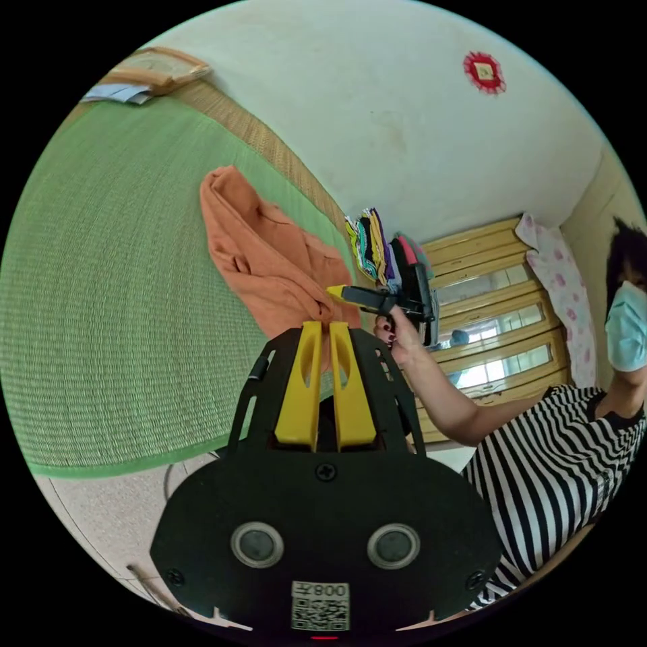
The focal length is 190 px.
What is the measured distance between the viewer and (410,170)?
1.079m

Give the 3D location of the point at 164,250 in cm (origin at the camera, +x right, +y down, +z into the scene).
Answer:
(-29.1, -14.2, 24.9)

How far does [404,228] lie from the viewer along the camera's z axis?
1.809 metres

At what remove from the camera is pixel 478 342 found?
5.564 ft

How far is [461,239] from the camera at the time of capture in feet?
6.104

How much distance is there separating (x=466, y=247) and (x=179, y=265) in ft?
8.753

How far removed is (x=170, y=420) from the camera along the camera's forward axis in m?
0.200

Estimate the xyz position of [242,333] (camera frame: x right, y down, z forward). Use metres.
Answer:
(-0.175, 0.008, 0.374)

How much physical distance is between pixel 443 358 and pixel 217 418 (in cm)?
218.0

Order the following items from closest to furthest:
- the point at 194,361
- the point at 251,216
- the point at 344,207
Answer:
the point at 194,361 → the point at 251,216 → the point at 344,207

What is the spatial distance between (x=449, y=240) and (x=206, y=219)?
2557 mm

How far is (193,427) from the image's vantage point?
0.227m

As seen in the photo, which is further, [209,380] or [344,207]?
[344,207]

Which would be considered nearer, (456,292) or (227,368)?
(227,368)

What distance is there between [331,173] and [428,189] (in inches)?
35.81

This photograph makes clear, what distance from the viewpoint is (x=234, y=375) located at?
327mm

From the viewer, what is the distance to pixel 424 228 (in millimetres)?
1825

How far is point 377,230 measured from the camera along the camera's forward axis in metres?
1.273

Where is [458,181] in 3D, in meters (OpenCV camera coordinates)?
(1.192, -1.338, 1.147)

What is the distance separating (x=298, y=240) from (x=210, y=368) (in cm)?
43.6

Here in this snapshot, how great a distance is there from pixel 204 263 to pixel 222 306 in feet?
0.324

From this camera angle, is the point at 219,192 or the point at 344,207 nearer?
the point at 219,192

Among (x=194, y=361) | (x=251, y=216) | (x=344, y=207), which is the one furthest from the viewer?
(x=344, y=207)
